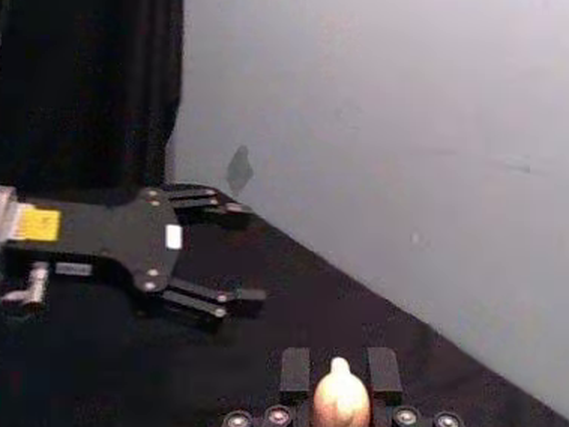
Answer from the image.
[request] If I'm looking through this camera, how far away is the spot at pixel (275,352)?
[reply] Its depth is about 510 millimeters.
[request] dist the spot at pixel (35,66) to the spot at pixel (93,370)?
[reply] I get 587 millimeters.
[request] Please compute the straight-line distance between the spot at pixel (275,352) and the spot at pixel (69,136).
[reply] About 593 millimeters, straight-line.
